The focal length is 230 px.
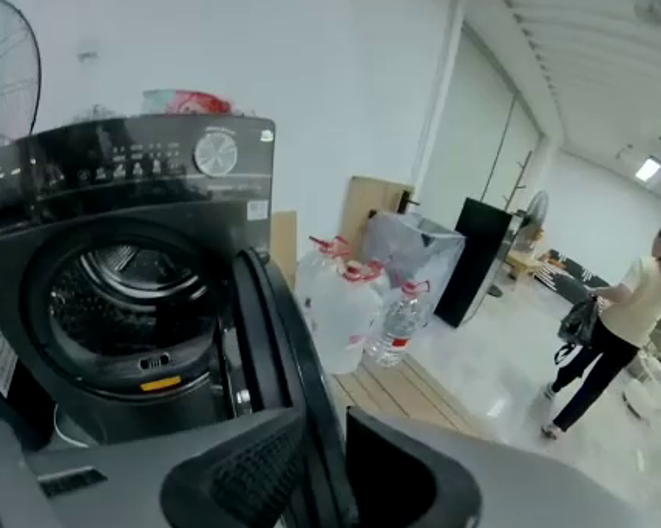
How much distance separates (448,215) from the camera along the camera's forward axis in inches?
95.41

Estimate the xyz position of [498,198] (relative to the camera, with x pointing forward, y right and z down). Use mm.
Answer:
(3031, 2461, -1028)

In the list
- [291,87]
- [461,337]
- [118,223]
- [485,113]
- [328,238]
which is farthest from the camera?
[485,113]

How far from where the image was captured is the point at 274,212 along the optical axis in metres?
1.209

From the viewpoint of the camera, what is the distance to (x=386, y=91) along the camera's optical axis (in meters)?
1.238

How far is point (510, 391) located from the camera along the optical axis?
124.4cm

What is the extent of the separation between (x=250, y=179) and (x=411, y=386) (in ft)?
3.952

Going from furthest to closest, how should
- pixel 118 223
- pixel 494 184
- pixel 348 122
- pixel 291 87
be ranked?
pixel 494 184 → pixel 348 122 → pixel 291 87 → pixel 118 223

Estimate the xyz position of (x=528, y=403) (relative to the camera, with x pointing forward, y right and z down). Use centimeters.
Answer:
(114.7, 138.8, 91.6)

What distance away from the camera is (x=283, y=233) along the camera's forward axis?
1.275 meters

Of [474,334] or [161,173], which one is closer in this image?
[161,173]

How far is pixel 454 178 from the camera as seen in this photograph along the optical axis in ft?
7.230

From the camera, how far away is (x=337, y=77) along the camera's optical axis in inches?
41.65

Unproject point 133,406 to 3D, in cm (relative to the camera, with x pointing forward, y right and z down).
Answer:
(39.6, -48.1, 33.1)

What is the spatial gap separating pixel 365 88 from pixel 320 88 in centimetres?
28.7

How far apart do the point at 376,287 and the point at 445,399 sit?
31.14 inches

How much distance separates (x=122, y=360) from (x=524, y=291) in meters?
4.398

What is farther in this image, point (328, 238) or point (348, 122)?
point (328, 238)

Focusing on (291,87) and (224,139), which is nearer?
(224,139)

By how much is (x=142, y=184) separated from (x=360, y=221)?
136.7 centimetres

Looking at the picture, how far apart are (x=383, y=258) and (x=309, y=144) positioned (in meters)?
0.790

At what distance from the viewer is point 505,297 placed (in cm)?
267.9

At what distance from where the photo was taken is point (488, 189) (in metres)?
2.773
